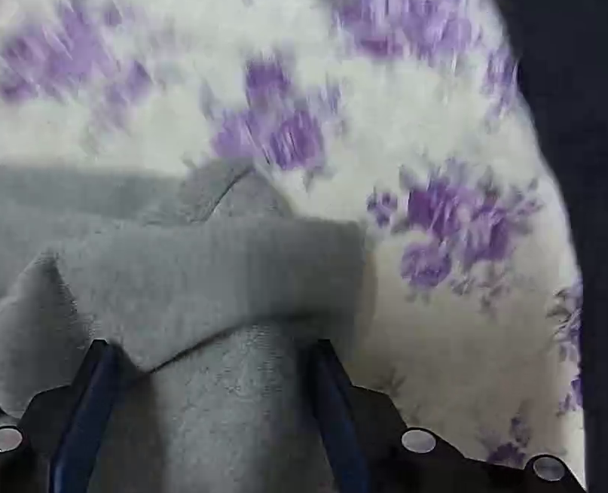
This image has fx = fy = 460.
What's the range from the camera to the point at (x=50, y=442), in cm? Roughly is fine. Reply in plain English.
Relative to the camera, the point at (x=50, y=442) sits at a depth of 7 cm.
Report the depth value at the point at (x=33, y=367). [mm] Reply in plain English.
From the viewpoint of this photo, the point at (x=33, y=367) is 103 mm away.
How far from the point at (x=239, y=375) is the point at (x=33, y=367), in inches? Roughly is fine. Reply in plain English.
The segment joining the point at (x=33, y=367) and the point at (x=239, y=375) has a length of 2 in.
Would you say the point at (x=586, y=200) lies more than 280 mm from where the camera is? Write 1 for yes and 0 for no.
0
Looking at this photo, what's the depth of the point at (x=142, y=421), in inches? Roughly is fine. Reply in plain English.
The range from the camera to the point at (x=142, y=421) is 4 in.
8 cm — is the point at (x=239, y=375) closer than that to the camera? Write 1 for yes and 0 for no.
0
